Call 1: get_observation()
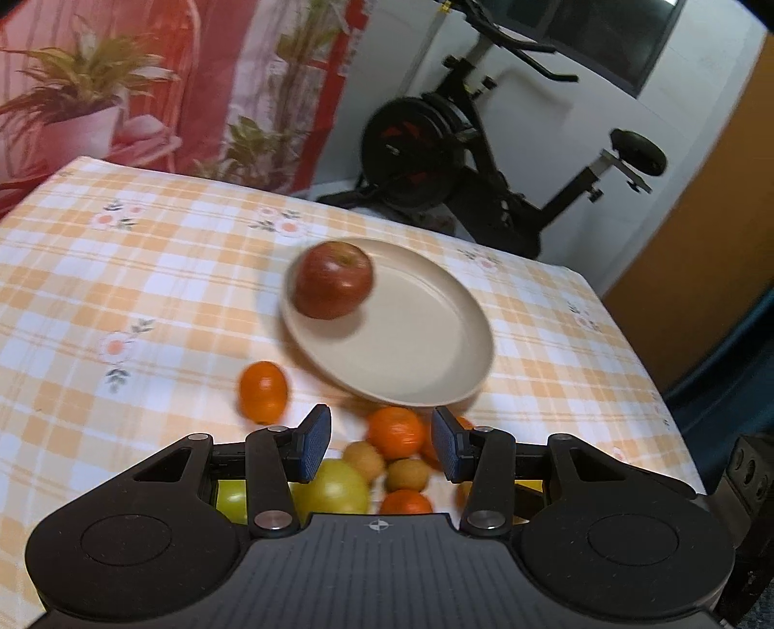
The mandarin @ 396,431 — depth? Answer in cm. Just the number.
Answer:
22.4
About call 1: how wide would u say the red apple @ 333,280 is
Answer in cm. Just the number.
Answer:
6.2
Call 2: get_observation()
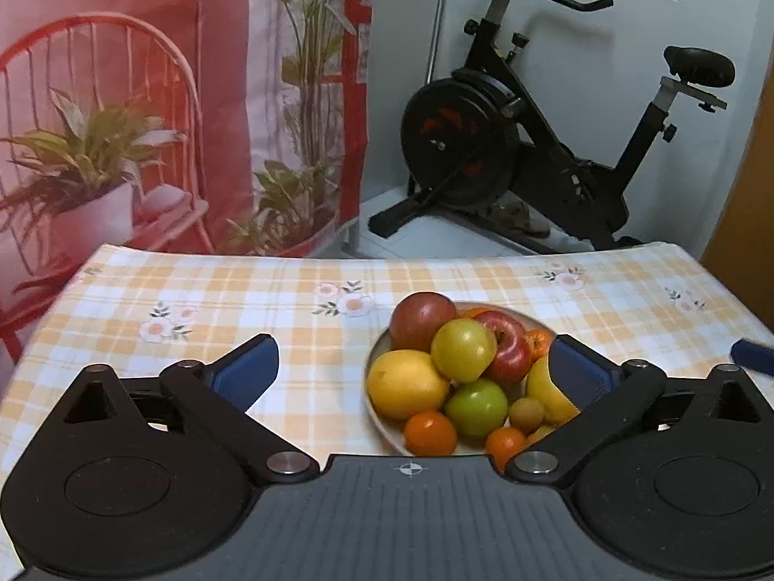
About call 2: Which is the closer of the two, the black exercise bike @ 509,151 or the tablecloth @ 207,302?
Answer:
tablecloth
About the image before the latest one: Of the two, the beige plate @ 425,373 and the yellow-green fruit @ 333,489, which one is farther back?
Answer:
beige plate
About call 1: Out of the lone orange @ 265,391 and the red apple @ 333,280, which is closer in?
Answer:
lone orange
